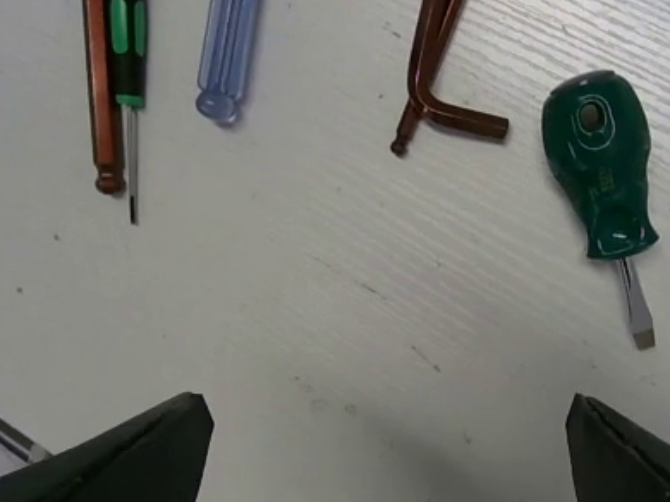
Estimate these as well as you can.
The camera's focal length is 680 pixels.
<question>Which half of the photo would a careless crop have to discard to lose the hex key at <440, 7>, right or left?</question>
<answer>Right.</answer>
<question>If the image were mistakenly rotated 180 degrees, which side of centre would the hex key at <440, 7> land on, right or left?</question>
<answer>Left.</answer>
